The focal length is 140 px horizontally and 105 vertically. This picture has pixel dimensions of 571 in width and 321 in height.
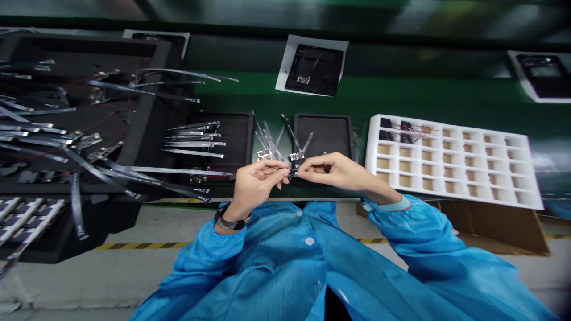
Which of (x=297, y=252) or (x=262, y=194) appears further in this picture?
(x=297, y=252)

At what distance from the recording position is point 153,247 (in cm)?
103.7

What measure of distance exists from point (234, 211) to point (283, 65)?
0.548 meters

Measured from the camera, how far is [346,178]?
216mm

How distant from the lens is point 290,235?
0.326 m

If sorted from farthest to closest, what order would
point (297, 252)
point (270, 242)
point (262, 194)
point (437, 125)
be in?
point (437, 125), point (270, 242), point (297, 252), point (262, 194)

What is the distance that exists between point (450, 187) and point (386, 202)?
31.0cm

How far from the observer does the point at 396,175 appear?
0.340 metres

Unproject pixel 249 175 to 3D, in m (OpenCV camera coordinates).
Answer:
(-0.050, 0.040, 0.233)

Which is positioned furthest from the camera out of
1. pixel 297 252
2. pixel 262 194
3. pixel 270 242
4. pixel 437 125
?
pixel 437 125

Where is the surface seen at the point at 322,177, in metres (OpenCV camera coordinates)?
(0.070, 0.043, 0.222)

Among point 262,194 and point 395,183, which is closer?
point 262,194

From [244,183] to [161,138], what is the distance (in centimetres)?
15.4

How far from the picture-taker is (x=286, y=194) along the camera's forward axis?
0.344 m

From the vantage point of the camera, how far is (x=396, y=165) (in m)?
0.348

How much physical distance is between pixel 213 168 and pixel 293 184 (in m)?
0.204

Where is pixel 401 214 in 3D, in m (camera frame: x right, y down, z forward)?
(0.205, 0.125, 0.230)

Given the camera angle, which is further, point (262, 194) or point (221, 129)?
point (221, 129)

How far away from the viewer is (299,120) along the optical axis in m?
0.376

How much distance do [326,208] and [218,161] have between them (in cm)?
42.9

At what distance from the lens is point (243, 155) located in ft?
1.170

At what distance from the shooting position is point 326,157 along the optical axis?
232 millimetres

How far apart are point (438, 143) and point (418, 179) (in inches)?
5.75
